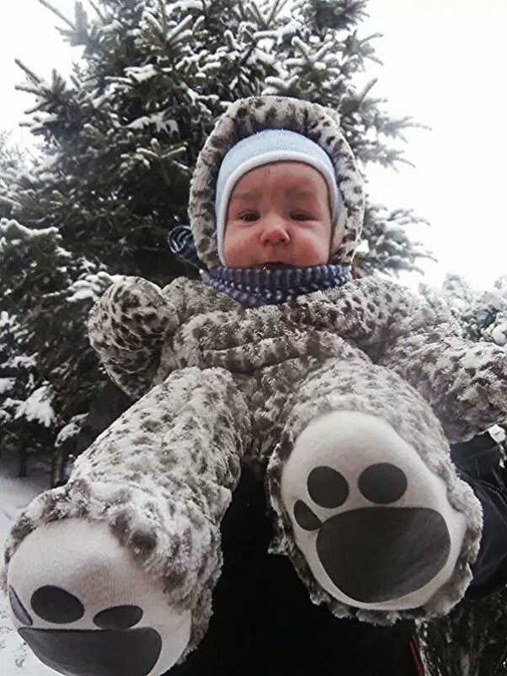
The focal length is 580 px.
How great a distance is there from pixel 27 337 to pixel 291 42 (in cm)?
231

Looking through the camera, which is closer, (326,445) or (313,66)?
(326,445)

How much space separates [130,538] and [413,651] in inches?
26.1

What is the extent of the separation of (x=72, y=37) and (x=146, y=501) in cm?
356

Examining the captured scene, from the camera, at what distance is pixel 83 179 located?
3336mm

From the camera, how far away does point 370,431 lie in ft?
1.85

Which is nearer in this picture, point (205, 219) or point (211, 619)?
point (211, 619)

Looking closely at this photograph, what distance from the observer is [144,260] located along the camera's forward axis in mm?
3262

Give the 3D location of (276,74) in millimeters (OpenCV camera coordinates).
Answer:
(133, -1507, 3305)

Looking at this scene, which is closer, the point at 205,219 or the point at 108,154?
the point at 205,219

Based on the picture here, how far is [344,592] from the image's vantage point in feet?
1.81

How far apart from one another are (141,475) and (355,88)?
10.3 ft

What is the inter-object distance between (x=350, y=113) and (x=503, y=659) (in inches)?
111

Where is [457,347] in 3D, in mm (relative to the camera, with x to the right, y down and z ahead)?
(291, 14, 823)

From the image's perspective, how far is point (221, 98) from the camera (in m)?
3.52

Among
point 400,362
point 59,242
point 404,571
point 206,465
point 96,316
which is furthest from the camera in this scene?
point 59,242

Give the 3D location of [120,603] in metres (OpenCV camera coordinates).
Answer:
(-0.12, 0.23, 0.51)

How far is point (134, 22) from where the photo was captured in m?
3.59

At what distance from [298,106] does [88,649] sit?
1021 millimetres

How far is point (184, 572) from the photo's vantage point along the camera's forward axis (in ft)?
1.83

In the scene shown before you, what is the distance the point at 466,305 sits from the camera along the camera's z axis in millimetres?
3270

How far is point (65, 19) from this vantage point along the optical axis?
11.0 feet

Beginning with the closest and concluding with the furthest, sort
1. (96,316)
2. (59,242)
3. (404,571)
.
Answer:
(404,571) → (96,316) → (59,242)
